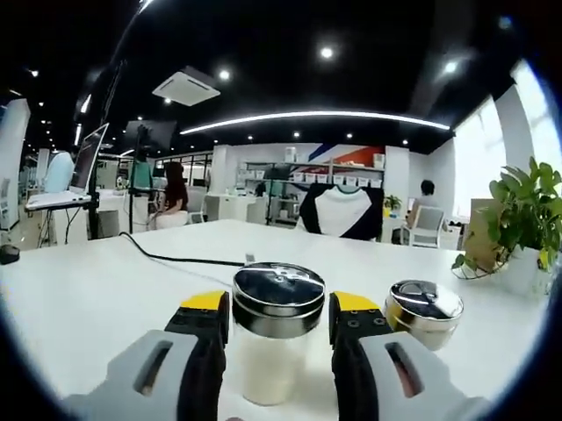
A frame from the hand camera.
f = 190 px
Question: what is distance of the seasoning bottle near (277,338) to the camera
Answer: 0.081 m

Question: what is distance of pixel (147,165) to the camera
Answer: 1.400 m

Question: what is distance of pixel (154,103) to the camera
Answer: 2.882 m

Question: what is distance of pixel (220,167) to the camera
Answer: 5.144 m

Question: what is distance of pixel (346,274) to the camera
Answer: 0.392 m

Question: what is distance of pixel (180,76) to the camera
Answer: 1.884 m

